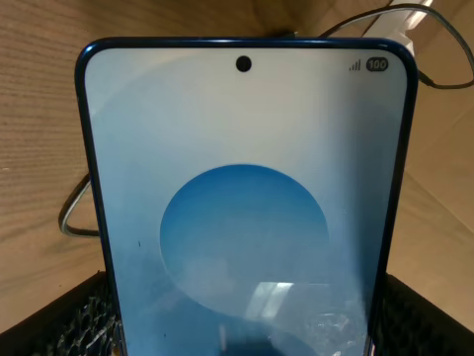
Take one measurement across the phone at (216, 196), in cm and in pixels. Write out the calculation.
Actual size ≈ 7.3 cm
Edges: (94, 196), (397, 197)
Apparent size = √((397 - 94)² + (197 - 196)²) = 303 px
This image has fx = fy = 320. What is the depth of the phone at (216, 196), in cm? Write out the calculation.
Depth = focal length × actual size / apparent size = 320 × 7.3 / 303 = 7.7 cm
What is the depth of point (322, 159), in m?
0.07
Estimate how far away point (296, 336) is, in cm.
8.9
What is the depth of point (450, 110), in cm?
71.7
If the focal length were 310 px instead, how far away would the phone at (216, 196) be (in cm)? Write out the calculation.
Depth = focal length × actual size / apparent size = 310 × 7.3 / 303 = 7.5 cm
